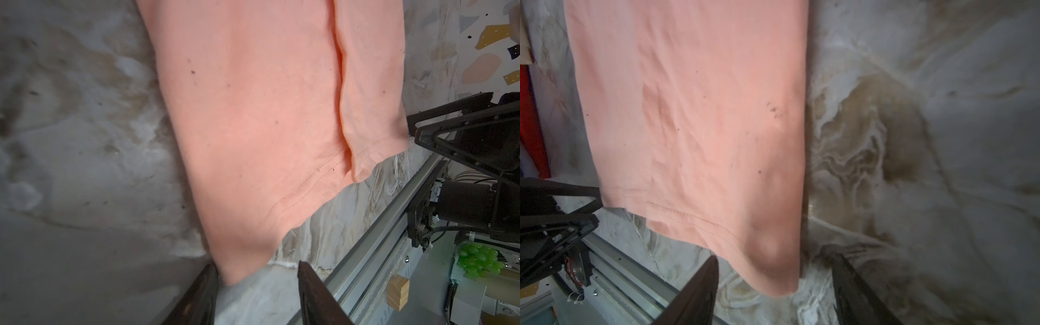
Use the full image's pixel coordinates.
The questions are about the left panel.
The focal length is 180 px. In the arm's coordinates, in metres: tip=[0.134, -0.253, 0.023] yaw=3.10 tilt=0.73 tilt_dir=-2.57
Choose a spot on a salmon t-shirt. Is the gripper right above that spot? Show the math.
Salmon t-shirt: at (253, 126)
Where the gripper would land: (247, 269)
Error right in the image: about 0.003 m
Error up in the image: about 0.071 m
Image right, in the arm's axes = (cos(yaw), sin(yaw)) = (cos(3.10), sin(3.10)) = (-0.999, 0.042)
Image up, in the arm's axes = (-sin(yaw), cos(yaw)) = (-0.042, -0.999)
Move = error right * image right + error up * image up = 0.003 * (-0.999, 0.042) + 0.071 * (-0.042, -0.999) = (-0.006, -0.071) m
Target = tip + move = (0.134, -0.253) + (-0.006, -0.071) = (0.128, -0.324) m
Distance to move = sqrt((-0.006)^2 + (-0.071)^2) = 0.071 m
Lined up (within 0.02 m)? 0.071 >= 0.02, so no
